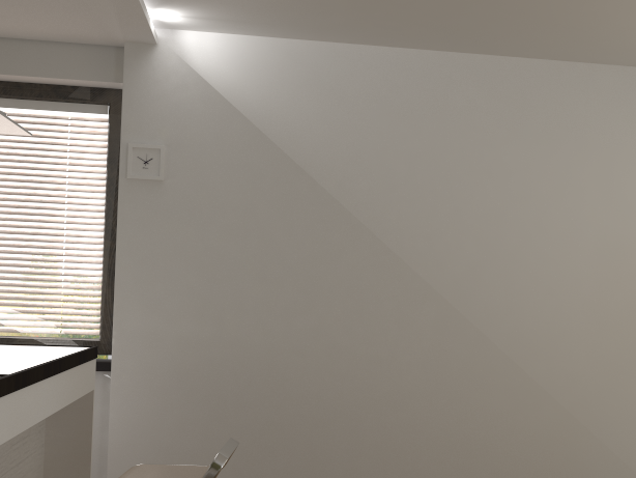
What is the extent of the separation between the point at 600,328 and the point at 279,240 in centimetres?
184

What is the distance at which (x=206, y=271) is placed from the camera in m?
4.85

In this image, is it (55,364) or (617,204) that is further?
(617,204)

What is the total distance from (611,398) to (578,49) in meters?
1.91

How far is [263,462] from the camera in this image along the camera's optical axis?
4.82 meters

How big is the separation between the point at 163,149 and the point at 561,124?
215 centimetres

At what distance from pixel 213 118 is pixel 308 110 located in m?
0.49

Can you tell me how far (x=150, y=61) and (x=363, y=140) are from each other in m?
1.17

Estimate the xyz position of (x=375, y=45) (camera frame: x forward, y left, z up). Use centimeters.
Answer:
(497, -31, 103)

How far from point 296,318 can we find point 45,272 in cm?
139

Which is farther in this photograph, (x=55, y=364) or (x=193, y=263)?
(x=193, y=263)

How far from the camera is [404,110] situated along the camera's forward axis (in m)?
4.97

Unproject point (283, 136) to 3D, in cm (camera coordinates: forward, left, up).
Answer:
(492, 18, 54)

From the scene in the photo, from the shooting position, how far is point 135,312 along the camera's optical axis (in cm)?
482

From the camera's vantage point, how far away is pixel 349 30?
4733mm

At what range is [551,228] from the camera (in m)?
4.99

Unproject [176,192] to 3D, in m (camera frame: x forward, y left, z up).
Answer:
(4.87, 0.73, 0.24)

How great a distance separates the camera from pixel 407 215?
16.2 feet

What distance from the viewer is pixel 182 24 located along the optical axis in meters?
4.81

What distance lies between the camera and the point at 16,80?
5.08 meters
